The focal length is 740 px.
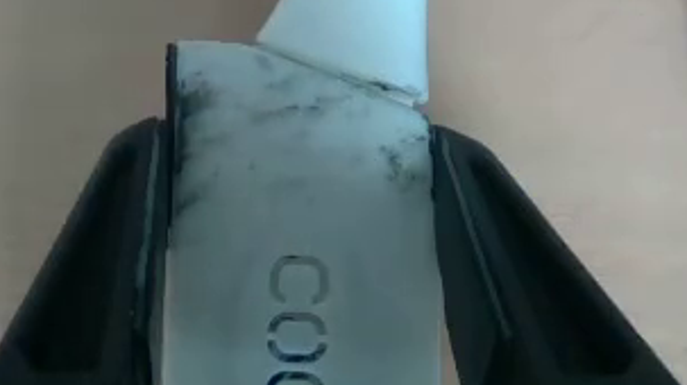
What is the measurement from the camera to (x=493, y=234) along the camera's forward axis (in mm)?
105

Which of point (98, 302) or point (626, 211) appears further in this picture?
point (626, 211)

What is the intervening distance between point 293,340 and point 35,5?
0.128 m

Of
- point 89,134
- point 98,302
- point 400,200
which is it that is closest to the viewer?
point 98,302

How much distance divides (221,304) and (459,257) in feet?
0.122

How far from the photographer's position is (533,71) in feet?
0.678

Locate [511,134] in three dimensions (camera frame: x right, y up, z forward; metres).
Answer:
(0.043, 0.015, 0.200)

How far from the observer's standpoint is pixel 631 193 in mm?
202

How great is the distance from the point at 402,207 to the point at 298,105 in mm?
24

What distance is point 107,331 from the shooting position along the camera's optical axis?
0.084m

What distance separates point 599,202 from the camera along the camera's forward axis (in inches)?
7.87

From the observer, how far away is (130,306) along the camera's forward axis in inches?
3.43

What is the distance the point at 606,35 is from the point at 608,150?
3.4 centimetres

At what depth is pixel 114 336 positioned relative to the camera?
0.271 feet

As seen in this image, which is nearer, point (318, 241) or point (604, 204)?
point (318, 241)

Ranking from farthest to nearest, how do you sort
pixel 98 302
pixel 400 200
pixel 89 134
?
pixel 89 134
pixel 400 200
pixel 98 302

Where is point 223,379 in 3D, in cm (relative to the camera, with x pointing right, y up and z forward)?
(-1.9, -2.9, 11.5)

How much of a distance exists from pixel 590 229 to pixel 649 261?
0.016 m

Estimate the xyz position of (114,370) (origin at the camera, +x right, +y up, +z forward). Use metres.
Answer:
(-0.025, -0.019, 0.078)

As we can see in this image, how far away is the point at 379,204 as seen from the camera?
0.121 m

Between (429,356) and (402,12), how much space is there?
5.8cm

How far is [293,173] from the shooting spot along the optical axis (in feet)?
0.391

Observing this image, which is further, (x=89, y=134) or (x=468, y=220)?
(x=89, y=134)
